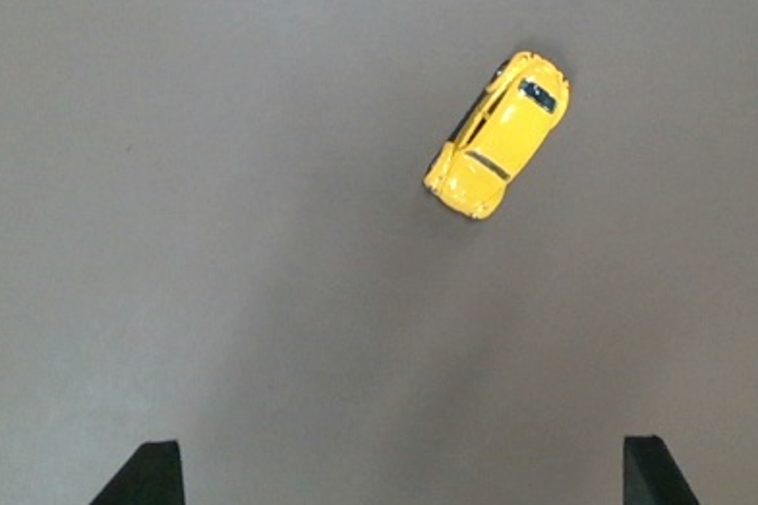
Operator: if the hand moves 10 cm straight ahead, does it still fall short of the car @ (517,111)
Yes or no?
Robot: yes
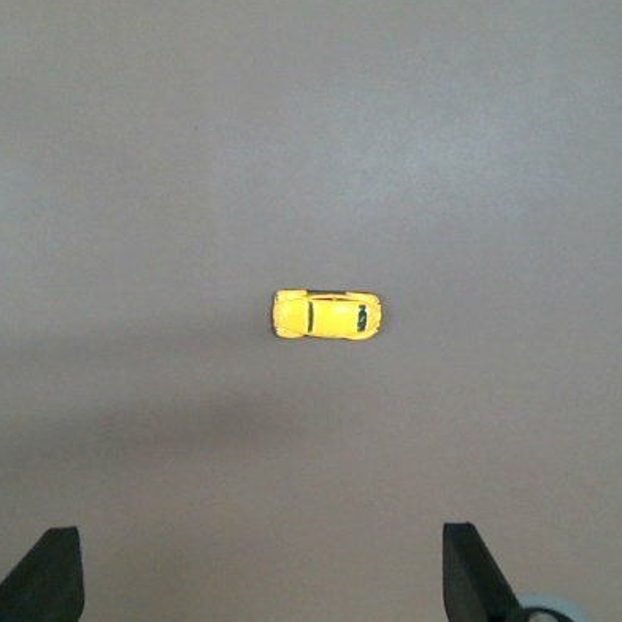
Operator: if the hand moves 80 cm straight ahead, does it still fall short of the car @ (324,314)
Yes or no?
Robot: no
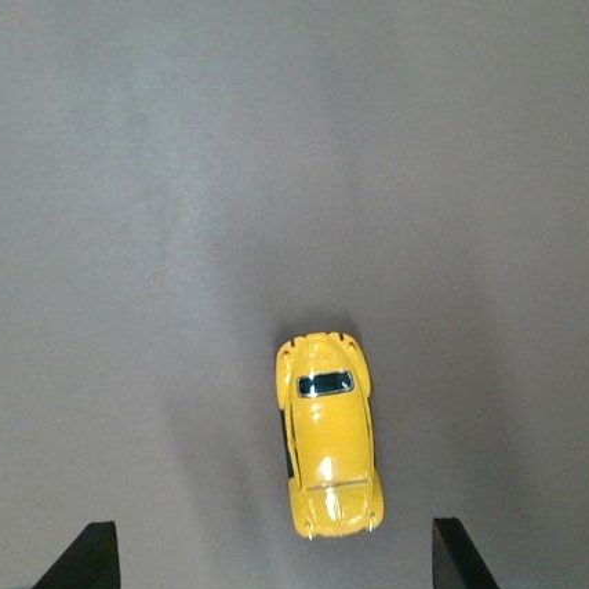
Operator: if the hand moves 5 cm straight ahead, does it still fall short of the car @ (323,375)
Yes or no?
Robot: yes
